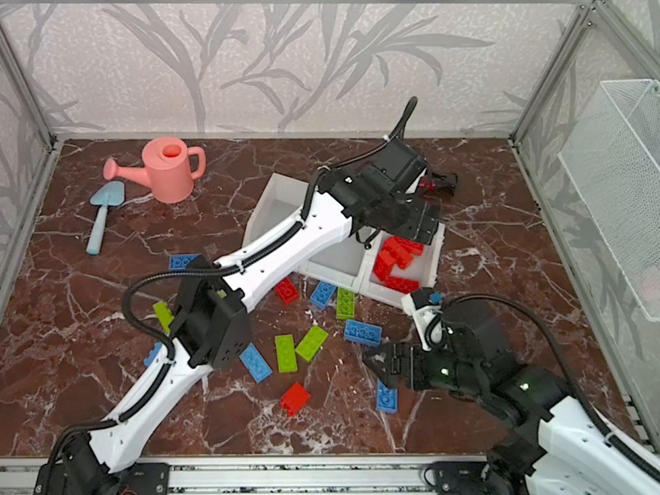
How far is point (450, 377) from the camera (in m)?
0.692
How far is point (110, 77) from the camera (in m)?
1.141
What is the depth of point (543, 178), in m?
1.196
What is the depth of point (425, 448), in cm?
79.1
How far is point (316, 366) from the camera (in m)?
0.873
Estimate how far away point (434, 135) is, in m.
1.271
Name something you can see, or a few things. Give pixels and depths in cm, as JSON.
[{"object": "red lego", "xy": [296, 396], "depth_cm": 81.7}, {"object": "pink watering can", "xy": [171, 168], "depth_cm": 102.6}, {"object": "blue lego under bins", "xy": [321, 295], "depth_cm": 94.2}, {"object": "green lego centre upright", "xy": [285, 353], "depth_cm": 88.5}, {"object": "green lego under bins", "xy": [345, 297], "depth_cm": 93.9}, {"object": "green lego centre tilted", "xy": [310, 343], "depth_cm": 89.1}]
